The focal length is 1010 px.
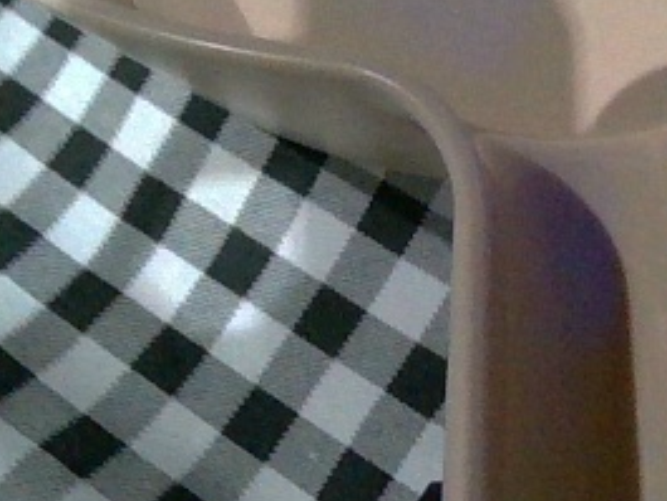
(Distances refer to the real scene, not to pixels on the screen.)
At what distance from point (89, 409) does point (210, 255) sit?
3.2 cm

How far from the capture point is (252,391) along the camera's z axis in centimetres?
16.8

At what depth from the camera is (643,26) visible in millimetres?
162

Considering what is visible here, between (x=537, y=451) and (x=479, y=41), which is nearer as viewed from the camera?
(x=537, y=451)

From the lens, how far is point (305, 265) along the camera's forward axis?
172mm

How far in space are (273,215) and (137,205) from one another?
26mm

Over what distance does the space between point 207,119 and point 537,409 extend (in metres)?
0.110

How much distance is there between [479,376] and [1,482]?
10.0 cm

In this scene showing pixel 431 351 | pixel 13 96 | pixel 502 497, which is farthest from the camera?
pixel 13 96

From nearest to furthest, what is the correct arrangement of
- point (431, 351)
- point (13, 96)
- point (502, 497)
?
point (502, 497), point (431, 351), point (13, 96)

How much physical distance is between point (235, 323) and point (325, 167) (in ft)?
0.101

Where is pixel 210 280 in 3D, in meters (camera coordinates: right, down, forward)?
(-0.020, 0.005, 0.176)

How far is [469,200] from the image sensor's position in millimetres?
90

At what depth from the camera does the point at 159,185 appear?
18.6 centimetres

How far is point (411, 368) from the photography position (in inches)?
6.33

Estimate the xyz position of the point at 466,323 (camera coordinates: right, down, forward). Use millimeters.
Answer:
(12, 6, 87)

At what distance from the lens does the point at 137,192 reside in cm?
18.6

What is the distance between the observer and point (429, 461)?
0.506 feet

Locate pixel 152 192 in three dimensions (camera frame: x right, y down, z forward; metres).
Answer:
(-0.031, -0.010, 0.186)

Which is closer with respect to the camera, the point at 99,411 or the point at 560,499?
the point at 560,499

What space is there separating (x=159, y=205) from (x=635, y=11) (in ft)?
0.290

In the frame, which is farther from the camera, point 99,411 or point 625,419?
point 99,411

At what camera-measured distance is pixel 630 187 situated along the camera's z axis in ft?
0.349
